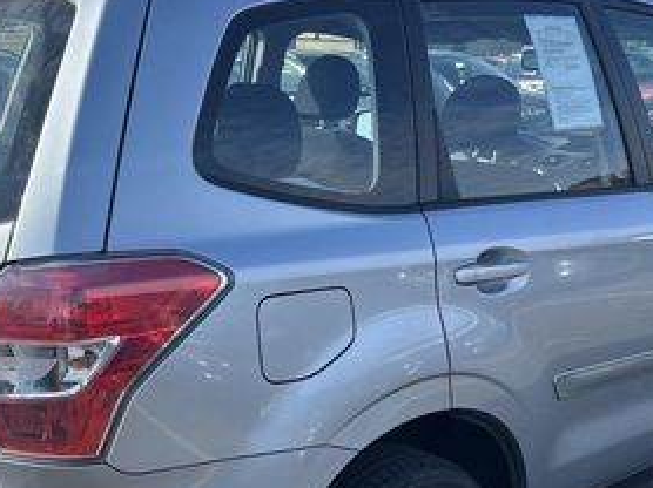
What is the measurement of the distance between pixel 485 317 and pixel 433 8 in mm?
783

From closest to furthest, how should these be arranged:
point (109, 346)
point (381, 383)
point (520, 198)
point (109, 346)
point (381, 383)
point (520, 198)

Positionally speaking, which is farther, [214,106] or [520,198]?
[520,198]

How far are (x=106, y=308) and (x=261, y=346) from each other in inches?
12.5

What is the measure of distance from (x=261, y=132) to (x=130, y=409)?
68 centimetres

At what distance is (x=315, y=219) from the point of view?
2368mm

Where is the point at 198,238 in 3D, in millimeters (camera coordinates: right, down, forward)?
(-241, -10, 2142)

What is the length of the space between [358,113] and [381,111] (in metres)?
0.06

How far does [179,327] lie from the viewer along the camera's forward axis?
2.05 m

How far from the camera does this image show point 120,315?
2.01 metres

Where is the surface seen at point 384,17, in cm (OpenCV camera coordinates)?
(13, -53, 273)

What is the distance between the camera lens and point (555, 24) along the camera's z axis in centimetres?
327

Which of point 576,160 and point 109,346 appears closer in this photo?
point 109,346

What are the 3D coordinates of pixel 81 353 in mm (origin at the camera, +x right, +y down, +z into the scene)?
(-434, 193, 1988)

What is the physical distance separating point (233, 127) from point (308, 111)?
27cm

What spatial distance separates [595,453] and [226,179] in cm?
150

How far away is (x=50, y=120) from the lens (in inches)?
84.2

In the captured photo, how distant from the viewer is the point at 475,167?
111 inches

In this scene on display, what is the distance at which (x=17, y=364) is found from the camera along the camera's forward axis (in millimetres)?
2001

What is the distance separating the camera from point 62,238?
2036mm

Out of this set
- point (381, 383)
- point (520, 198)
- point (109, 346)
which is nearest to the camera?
point (109, 346)

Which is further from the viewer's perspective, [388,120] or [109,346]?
[388,120]

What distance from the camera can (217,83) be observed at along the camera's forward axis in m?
2.29
